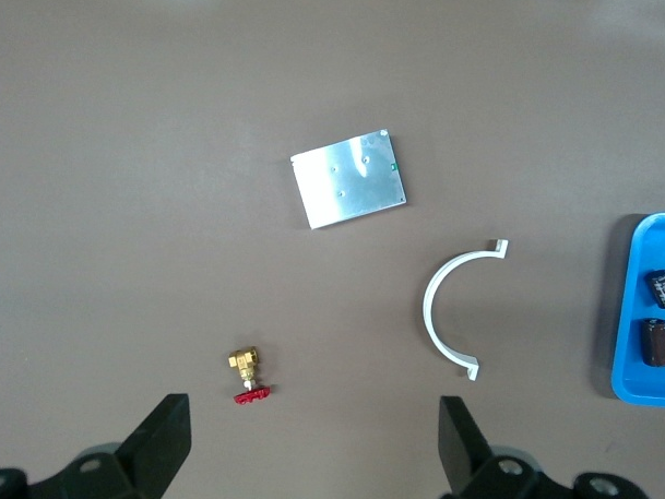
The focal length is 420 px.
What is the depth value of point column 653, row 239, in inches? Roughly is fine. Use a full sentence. The z-distance from the camera to point column 653, row 239 is 22 inches.
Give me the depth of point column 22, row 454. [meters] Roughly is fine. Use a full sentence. From the lens, point column 22, row 454 is about 0.66 meters away.
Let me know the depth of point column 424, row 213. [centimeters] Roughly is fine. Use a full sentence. Relative to the camera, point column 424, row 213 sits at a depth of 59 centimeters.
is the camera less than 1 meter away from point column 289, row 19 yes
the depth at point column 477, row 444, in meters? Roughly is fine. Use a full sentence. The camera is separated from point column 477, row 444 by 0.11 meters.
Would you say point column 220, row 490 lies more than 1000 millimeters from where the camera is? no
